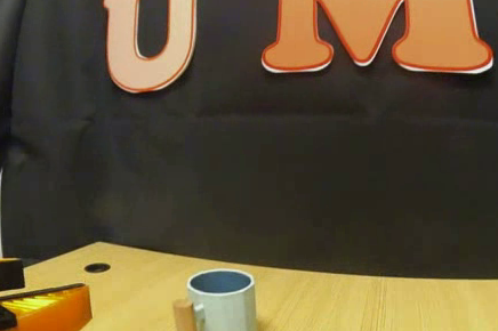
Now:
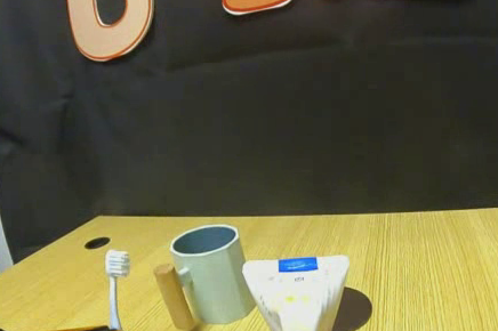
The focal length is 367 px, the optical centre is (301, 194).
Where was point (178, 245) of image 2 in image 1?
[195, 283]
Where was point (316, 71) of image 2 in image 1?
[339, 136]
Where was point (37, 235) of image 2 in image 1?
[34, 249]
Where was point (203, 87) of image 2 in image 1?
[229, 136]
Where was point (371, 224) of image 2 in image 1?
[368, 284]
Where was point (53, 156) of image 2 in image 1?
[64, 175]
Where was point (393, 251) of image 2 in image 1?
[388, 311]
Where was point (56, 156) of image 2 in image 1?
[67, 176]
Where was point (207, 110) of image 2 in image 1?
[228, 158]
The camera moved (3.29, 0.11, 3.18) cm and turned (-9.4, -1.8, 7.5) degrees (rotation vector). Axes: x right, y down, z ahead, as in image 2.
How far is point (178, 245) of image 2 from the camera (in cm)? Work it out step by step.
Match in image 1: (195, 283)
Lens distortion: too large to triangulate
Depth ~ 35.2 cm
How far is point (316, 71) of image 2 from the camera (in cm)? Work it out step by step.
Match in image 1: (339, 136)
Lens distortion: too large to triangulate
Depth ~ 48.3 cm
